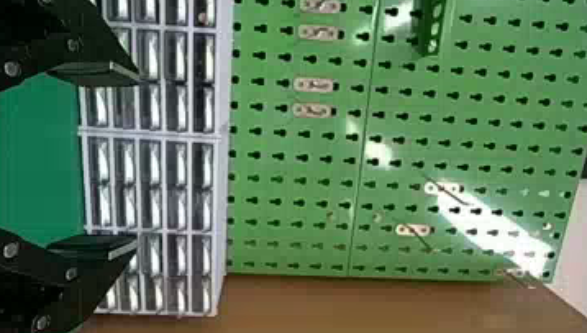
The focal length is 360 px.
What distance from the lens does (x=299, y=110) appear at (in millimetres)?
784

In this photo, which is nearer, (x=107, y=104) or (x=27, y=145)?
(x=27, y=145)

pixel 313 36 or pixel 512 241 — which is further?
pixel 512 241

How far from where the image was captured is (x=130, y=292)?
671mm

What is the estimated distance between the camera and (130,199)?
629 mm

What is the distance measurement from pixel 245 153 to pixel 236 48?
0.752ft

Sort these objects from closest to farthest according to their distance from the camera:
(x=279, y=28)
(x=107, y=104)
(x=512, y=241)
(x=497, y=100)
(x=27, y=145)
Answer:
(x=27, y=145) < (x=107, y=104) < (x=279, y=28) < (x=497, y=100) < (x=512, y=241)

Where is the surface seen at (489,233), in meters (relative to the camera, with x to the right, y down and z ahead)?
(0.491, 0.168, 0.891)

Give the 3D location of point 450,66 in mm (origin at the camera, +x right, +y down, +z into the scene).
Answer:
(344, -220, 775)

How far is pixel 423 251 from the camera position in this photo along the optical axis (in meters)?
0.891

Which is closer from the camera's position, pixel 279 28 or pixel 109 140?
pixel 109 140

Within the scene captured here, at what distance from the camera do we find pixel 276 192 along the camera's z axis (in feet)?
2.735

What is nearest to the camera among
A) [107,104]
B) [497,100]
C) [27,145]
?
[27,145]

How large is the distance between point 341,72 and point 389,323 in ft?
1.815

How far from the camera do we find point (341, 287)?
0.882 m

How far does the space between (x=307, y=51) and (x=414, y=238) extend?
518 mm

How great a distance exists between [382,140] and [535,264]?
1.761ft

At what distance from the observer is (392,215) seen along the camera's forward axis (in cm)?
86.2

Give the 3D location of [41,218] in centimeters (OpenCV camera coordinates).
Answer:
(-37.3, 7.8, 51.6)

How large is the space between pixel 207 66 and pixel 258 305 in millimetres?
525

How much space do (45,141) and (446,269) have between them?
90.7 cm

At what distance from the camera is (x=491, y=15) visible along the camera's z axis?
2.467 ft

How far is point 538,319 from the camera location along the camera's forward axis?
0.831 meters
